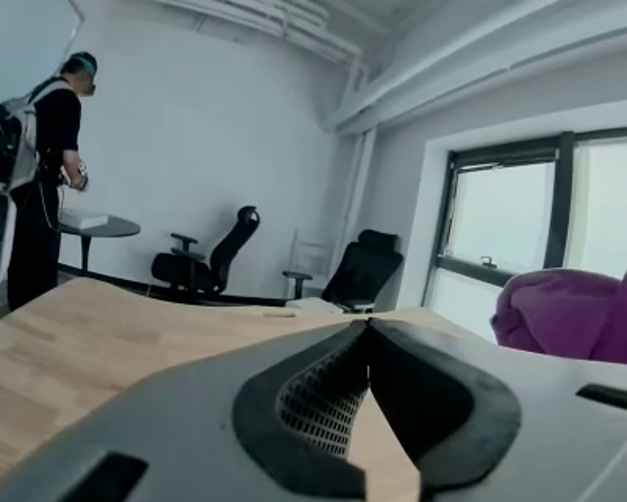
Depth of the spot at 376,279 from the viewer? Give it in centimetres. Estimated at 166.5 centimetres.
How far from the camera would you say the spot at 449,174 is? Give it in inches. 61.8 inches.
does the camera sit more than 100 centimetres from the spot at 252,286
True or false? true
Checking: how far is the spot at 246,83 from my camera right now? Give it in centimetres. Depth: 196.9 centimetres.
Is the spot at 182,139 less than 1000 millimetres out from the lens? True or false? false
